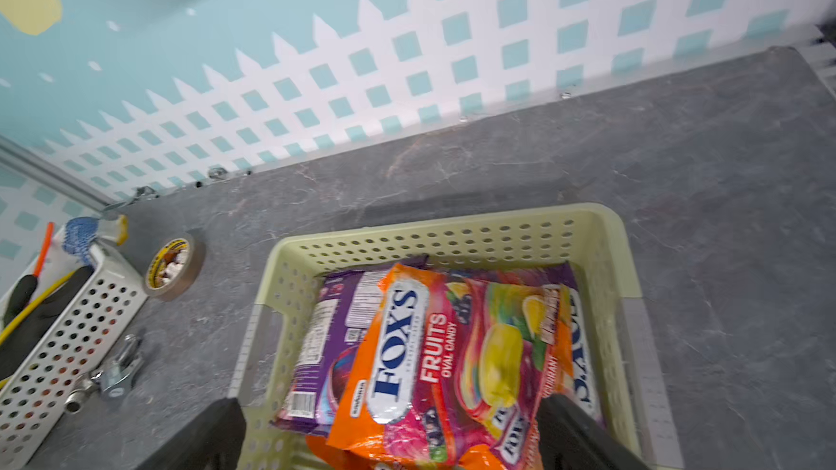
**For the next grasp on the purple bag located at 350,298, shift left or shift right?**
For the purple bag located at 350,298, it's left.

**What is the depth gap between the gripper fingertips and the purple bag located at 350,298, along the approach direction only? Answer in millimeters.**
188 mm.

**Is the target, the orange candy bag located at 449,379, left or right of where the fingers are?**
Hmm, right.

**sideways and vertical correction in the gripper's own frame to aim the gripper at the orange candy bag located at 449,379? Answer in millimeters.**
The gripper should go 37 mm right and 81 mm down.

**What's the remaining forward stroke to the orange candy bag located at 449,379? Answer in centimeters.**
8.7 cm or so.

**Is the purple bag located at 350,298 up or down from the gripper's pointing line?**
In the gripper's frame, pointing straight at the purple bag located at 350,298 requires the gripper to move down.

